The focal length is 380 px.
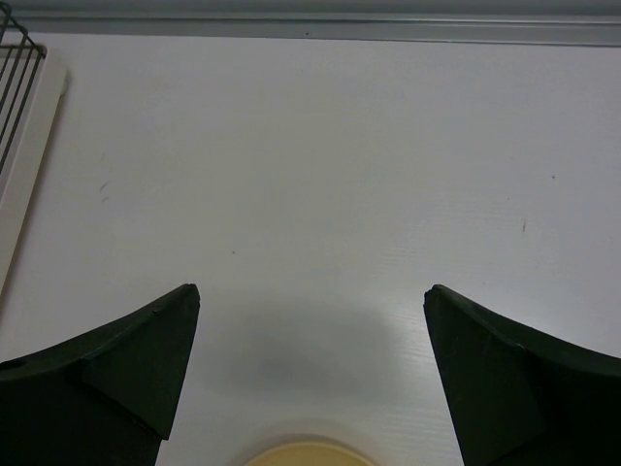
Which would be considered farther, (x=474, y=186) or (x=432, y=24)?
(x=432, y=24)

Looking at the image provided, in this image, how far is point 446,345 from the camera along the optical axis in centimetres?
12.6

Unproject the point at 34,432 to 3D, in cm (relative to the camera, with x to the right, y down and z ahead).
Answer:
(-4.7, 3.2, 6.3)

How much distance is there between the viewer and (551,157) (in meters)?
0.39

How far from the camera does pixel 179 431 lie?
37.4 cm

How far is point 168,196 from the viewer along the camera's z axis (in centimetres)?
44.0

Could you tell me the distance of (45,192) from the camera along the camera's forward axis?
464 millimetres

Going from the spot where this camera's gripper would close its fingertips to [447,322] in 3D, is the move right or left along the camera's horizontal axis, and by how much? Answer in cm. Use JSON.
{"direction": "right", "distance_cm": 4.6}

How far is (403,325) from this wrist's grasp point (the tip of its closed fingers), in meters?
0.25

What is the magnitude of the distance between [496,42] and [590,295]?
0.30 metres

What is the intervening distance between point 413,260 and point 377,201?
0.239 feet

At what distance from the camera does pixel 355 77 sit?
1.469 feet

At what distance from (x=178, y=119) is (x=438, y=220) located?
12.94 inches

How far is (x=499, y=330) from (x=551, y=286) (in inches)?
12.69

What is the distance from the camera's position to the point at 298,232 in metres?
0.41

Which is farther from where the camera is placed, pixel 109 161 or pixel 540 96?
pixel 109 161

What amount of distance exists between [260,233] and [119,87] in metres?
0.28

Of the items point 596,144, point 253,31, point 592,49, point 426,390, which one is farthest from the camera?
point 253,31

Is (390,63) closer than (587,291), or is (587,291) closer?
(587,291)

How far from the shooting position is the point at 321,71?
45.6 cm

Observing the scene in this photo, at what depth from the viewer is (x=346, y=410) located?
1.178 ft

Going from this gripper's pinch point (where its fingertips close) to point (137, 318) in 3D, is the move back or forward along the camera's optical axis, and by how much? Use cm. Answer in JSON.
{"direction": "back", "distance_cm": 4.3}

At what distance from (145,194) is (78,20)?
29.9 cm

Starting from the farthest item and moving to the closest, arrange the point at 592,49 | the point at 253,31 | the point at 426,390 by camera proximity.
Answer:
the point at 253,31
the point at 592,49
the point at 426,390

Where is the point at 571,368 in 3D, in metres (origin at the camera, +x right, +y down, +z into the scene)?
(0.046, 0.023, 0.068)

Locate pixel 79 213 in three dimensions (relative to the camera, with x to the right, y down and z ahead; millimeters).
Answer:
(-284, -29, 450)

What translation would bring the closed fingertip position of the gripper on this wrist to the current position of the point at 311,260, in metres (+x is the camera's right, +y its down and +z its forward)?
(-0.003, 0.002, 0.250)
